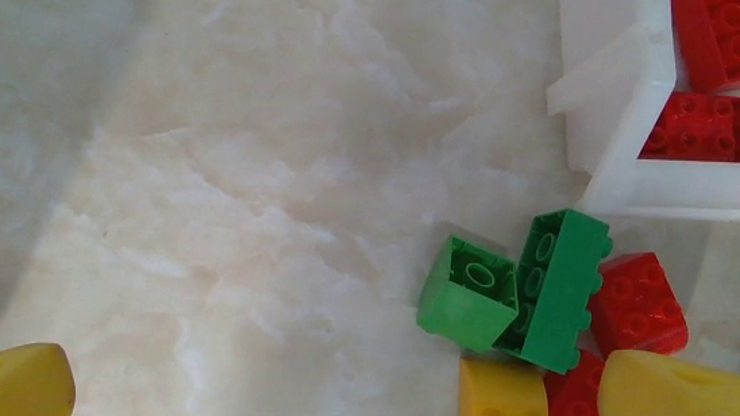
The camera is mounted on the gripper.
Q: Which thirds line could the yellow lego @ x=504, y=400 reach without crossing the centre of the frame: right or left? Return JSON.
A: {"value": "right"}
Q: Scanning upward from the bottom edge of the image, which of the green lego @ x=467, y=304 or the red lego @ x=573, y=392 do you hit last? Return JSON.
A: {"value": "the green lego"}
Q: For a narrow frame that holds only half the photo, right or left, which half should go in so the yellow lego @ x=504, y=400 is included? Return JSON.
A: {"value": "right"}
